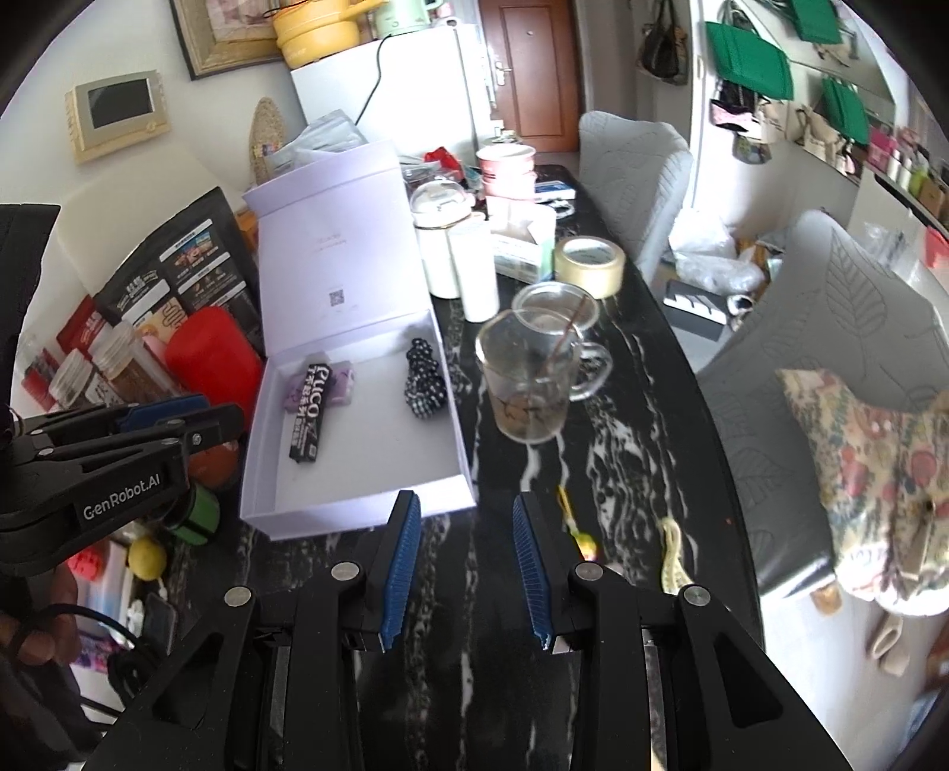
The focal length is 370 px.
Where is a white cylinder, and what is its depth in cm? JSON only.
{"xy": [469, 239], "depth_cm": 38.7}
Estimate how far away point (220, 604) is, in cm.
5.8
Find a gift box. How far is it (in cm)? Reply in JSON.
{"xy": [344, 293], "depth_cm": 41.9}
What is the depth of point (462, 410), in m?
0.399
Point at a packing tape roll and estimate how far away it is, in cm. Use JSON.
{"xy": [588, 266], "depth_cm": 44.7}
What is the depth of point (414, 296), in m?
0.418
